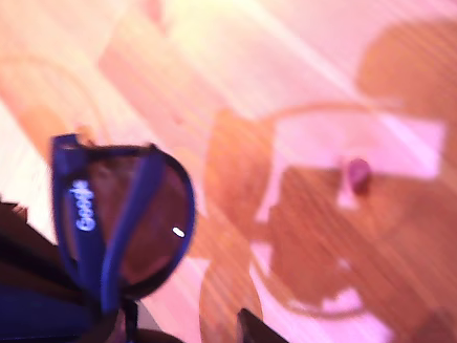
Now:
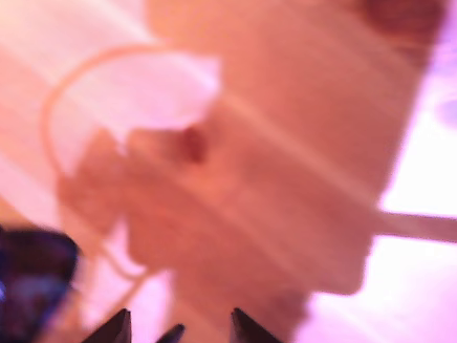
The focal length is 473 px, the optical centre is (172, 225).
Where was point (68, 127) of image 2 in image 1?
[242, 147]
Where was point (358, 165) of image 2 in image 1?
out of view
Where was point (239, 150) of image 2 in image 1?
[406, 187]
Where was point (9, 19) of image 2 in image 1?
[210, 51]
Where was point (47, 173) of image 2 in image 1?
[215, 185]
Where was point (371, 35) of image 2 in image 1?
out of view
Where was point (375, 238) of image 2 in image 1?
out of view
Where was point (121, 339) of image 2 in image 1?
on the gripper
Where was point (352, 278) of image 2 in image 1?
out of view
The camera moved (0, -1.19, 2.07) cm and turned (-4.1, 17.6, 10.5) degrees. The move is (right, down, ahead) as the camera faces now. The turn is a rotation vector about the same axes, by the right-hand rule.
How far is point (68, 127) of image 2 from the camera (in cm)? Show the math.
Match in image 1: (242, 147)
Lens distortion: small
Corrected for the turn = (242, 147) rotated by (4.1, -17.6, -10.5) degrees = (77, 113)
Parallax in y = 113 − 127 = -14 px
Pixels from centre = 113 − 225 = -112 px
Depth = (focal length × move down − pixels from centre × move ahead) / parallax = (473 × (-1.19) − (-112) × 2.07) / (-14) = (-562.87 − (-231.84)) / (-14) = -331.03 / (-14) = 23.6 cm
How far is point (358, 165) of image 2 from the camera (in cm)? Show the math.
Match in image 1: out of view, so can't triangulate
Depth ≈ 19.3 cm
